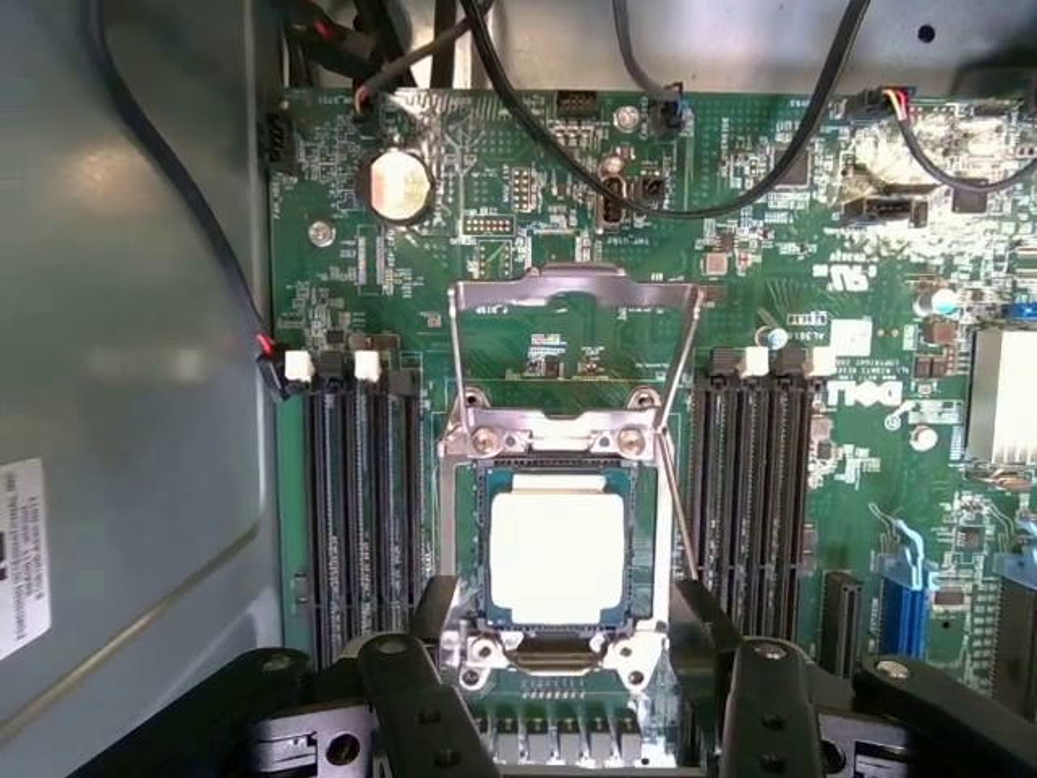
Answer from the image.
- The round coin battery at (x=397, y=182) less wide than 4.5 centimetres?
- yes
- Where along the depth axis is the round coin battery at (x=397, y=182), counting from the camera? (in centimetres) Round it.
- 19 centimetres
